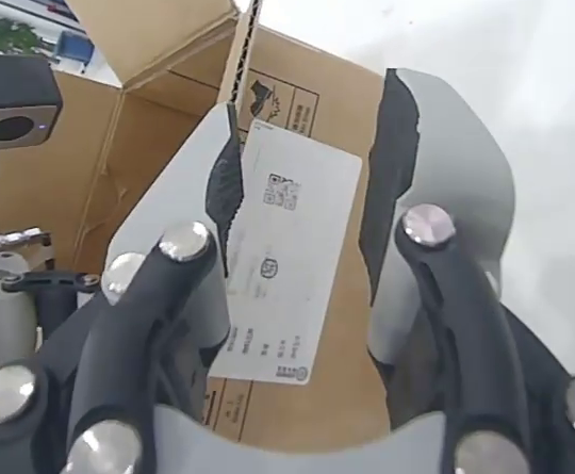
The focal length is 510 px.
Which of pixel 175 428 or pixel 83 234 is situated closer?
pixel 175 428

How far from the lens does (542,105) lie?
26.7cm

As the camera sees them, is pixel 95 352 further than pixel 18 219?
No

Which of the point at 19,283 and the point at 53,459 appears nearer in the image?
the point at 53,459

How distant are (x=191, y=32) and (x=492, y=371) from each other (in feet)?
0.956

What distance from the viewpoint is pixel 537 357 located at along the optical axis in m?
0.080

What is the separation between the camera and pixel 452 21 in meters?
0.334

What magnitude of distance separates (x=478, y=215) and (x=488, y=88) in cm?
24.2

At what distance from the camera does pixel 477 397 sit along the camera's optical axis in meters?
0.069

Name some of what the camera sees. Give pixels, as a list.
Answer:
- white label (286, 254)

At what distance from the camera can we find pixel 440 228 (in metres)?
0.087

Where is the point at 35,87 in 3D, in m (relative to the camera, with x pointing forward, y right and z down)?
(0.217, -0.111, -0.063)

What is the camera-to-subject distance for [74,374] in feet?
0.258

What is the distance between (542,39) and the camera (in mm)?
269

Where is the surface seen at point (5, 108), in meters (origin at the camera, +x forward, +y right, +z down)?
(0.207, -0.117, -0.052)

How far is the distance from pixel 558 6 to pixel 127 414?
0.974ft

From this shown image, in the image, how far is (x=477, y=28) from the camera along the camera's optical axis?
313 millimetres

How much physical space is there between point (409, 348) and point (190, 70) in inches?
12.76
